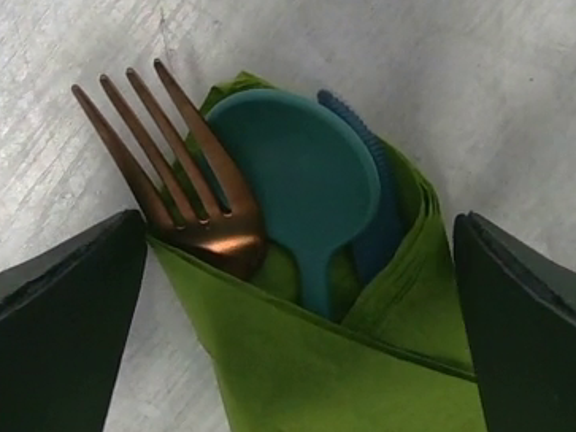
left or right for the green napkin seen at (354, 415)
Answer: Right.
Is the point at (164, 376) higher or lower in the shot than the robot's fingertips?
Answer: Lower.
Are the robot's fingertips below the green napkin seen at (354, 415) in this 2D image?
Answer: No.
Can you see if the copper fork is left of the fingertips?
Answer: Yes.
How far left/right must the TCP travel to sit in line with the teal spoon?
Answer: Right by 0.2 centimetres.
